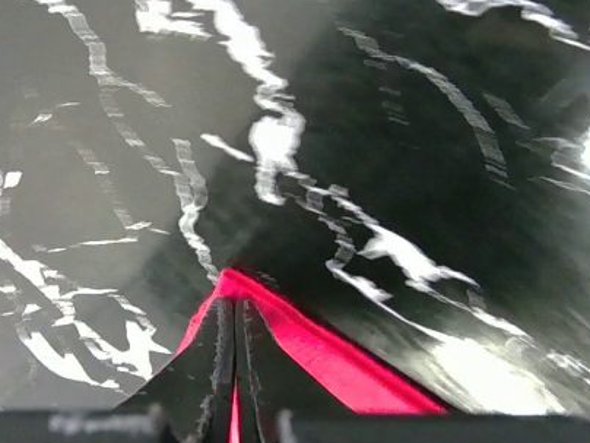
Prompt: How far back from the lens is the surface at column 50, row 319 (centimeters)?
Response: ~18.3cm

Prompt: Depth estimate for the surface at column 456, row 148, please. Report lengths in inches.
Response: ~4.7in

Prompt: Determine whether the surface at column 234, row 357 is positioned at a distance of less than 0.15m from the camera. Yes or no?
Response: yes

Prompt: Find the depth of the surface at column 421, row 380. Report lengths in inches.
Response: ~5.6in

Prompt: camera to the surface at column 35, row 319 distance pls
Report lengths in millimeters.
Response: ~185mm

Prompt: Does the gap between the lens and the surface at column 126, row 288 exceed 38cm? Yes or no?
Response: no

